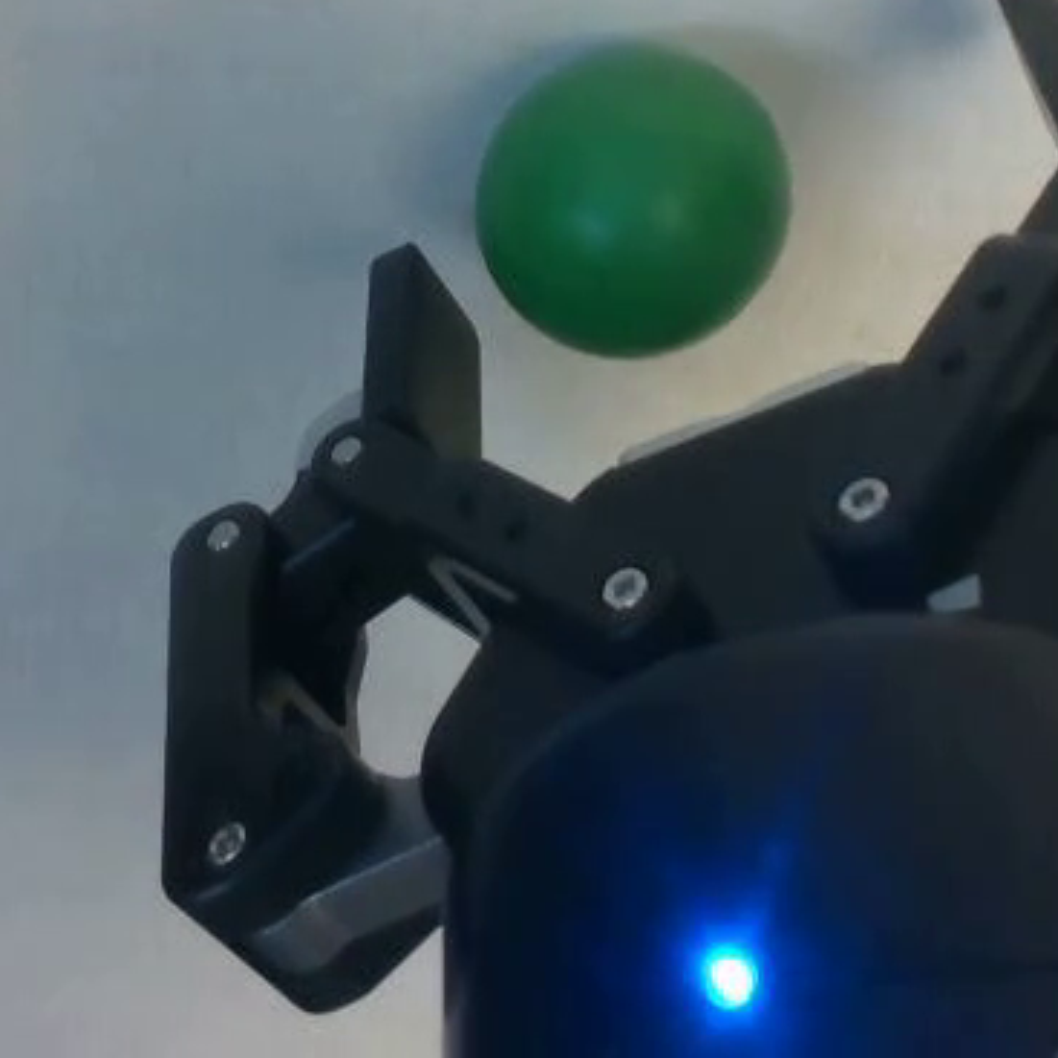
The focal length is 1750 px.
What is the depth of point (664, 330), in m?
0.237
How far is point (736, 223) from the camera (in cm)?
23.0
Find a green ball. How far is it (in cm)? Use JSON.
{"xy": [629, 200], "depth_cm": 22.6}
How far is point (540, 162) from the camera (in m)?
0.232
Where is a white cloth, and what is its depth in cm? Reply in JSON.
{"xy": [10, 21], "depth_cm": 25.7}
